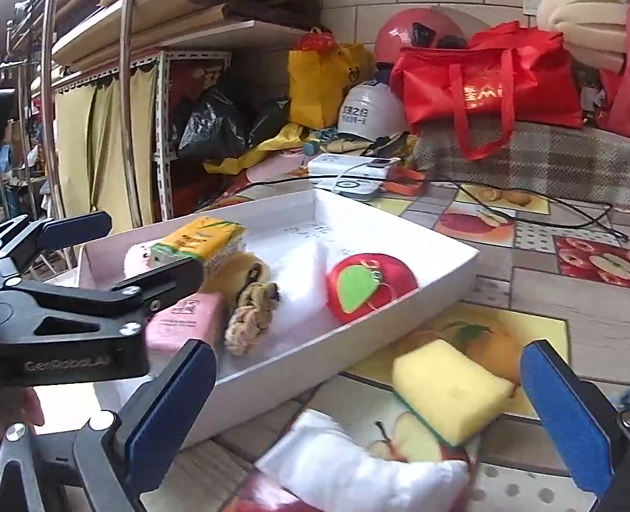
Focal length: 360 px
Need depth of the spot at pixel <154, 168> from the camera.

41.7in

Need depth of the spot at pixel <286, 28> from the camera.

33.3in

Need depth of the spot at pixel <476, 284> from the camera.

12.5in

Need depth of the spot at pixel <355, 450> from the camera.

5.3in

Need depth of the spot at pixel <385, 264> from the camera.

10.1in

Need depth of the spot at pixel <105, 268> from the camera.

13.4in

